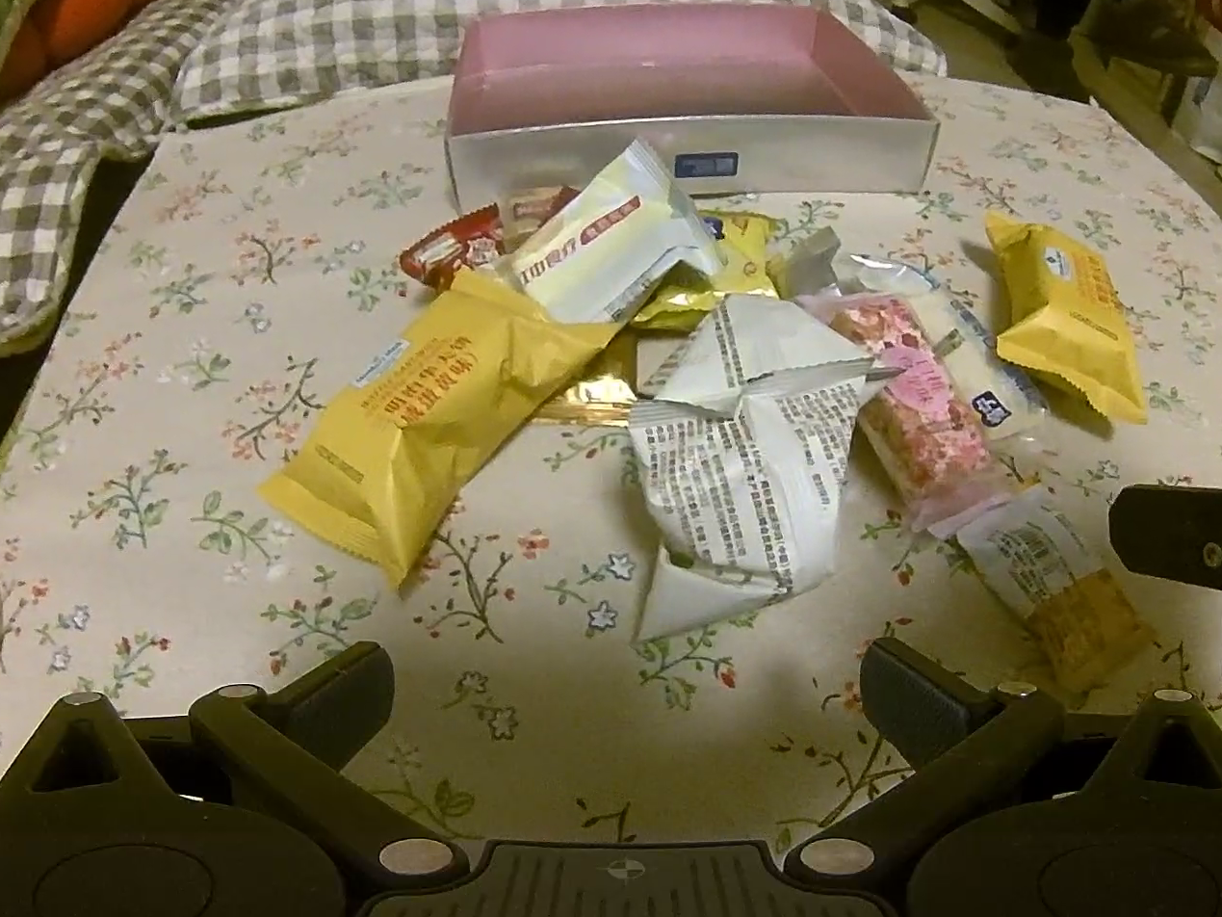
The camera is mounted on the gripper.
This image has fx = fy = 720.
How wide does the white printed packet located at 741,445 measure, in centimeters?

5.6 cm.

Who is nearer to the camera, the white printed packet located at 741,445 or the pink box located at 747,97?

The white printed packet.

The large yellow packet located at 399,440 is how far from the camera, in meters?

0.203 m.

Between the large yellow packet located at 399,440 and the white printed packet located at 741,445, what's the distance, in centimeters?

9.8 cm.

